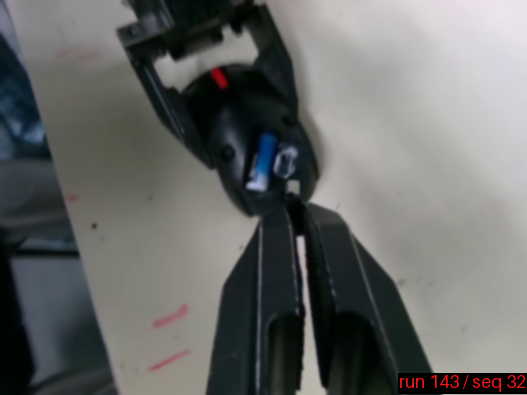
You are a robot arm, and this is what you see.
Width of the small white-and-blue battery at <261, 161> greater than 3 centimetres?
No
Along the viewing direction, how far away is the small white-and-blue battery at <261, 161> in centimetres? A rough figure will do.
The camera is 18 centimetres from the small white-and-blue battery at <261, 161>.
